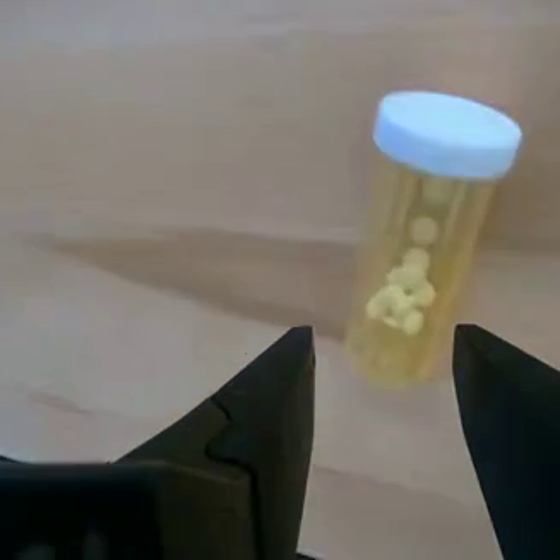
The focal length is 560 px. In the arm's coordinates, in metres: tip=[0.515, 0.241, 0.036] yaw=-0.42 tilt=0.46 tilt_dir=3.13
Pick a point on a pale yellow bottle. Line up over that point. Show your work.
Pale yellow bottle: at (418, 238)
Where the gripper would land: (425, 289)
Gap right in the image ≈ -0.003 m
Gap up in the image ≈ 0.013 m
Image right, in the arm's axes = (cos(yaw), sin(yaw)) = (cos(-0.42), sin(-0.42)) = (0.913, -0.408)
Image up, in the arm's axes = (-sin(yaw), cos(yaw)) = (0.408, 0.913)
Move = gap right * image right + gap up * image up = -0.003 * (0.913, -0.408) + 0.013 * (0.408, 0.913) = (0.003, 0.013) m
New position = tip + move = (0.515, 0.241) + (0.003, 0.013) = (0.518, 0.254) m
Distance to move = sqrt(0.003^2 + 0.013^2) = 0.013 m
Lined up before the move (within 0.02 m)? 0.013 < 0.02, so yes
